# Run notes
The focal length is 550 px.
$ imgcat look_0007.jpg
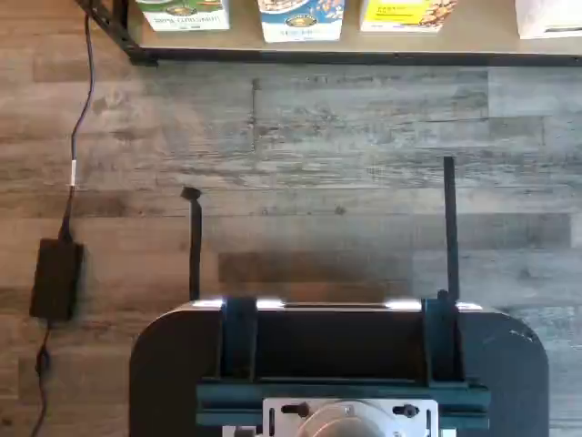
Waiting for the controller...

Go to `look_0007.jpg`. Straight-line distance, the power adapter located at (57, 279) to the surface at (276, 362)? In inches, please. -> 20.4 in
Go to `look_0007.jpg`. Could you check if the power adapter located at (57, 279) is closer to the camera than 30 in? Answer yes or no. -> No
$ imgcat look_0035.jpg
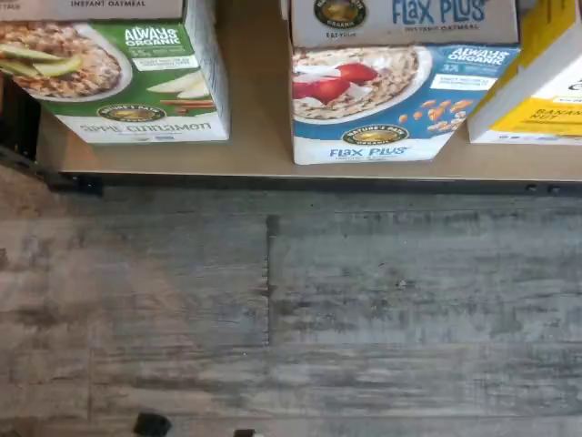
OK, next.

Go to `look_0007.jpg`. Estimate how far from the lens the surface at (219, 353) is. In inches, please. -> 25.3 in
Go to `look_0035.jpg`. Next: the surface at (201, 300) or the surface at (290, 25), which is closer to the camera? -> The surface at (290, 25)
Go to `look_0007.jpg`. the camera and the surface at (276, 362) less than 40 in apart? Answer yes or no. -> Yes
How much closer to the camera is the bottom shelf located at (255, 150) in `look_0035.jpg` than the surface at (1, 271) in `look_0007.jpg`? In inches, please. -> 20.0 in
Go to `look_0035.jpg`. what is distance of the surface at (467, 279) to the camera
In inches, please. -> 21.9 in
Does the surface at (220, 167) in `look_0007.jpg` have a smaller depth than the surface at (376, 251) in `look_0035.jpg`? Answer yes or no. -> No
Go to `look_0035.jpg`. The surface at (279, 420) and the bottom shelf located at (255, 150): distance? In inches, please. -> 10.4 in
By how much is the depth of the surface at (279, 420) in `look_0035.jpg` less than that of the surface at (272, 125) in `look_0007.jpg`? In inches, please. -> 17.7 in
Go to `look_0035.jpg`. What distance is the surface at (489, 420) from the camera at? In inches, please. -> 21.3 in
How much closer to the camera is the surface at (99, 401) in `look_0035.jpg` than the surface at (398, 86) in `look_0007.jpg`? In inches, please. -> 17.4 in
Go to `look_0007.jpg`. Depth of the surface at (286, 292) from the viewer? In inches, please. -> 38.8 in
